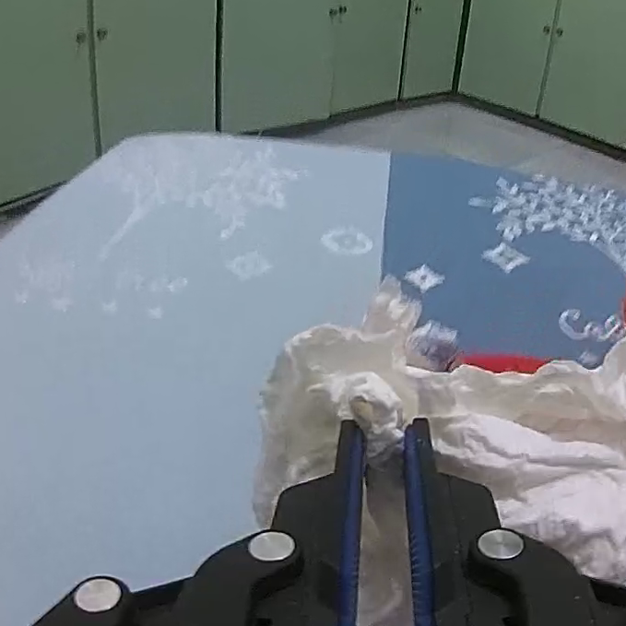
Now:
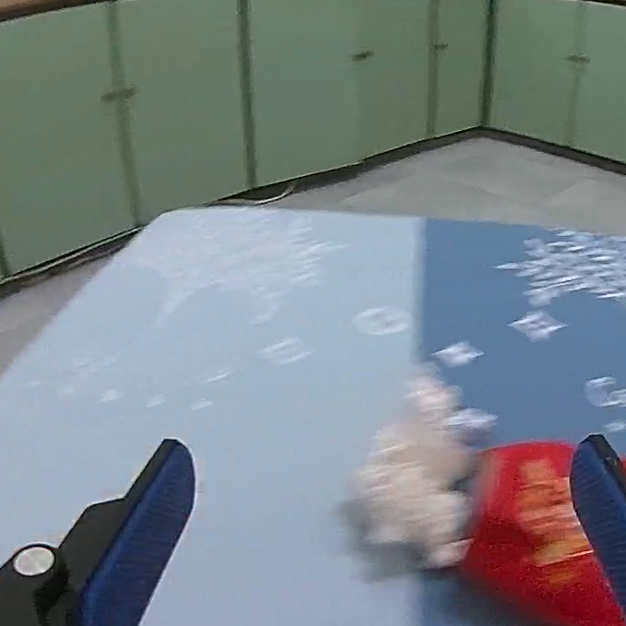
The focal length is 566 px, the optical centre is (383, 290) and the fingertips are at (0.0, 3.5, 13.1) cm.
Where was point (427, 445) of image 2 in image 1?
[390, 351]
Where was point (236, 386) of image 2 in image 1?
[194, 295]
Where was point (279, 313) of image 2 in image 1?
[243, 230]
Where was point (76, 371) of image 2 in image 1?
[27, 279]
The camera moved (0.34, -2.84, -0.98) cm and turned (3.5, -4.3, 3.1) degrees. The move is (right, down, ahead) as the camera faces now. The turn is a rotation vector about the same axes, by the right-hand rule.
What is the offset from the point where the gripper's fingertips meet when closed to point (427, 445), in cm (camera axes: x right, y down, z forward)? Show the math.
Match in image 1: (390, 351)
Lens distortion: too large to triangulate
Depth ≈ 23.7 cm
Right of the camera ≈ 1.9 cm
Down from the camera ≈ 6.7 cm
Offset = (right, down, depth) - fingertips = (1.9, 6.7, 23.7) - (0.0, 3.5, 13.1) = (1.9, 3.2, 10.6) cm
If I closed now, would that point be between the fingertips? no
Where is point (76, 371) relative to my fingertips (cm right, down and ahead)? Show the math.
Match in image 1: (27, 279)
Lens distortion: too large to triangulate
Depth ≈ 31.6 cm
Right of the camera ≈ -19.3 cm
Down from the camera ≈ 5.1 cm
Offset = (right, down, depth) - fingertips = (-19.3, 5.1, 31.6) - (0.0, 3.5, 13.1) = (-19.3, 1.6, 18.5) cm
If I closed now, would that point be between the fingertips? no
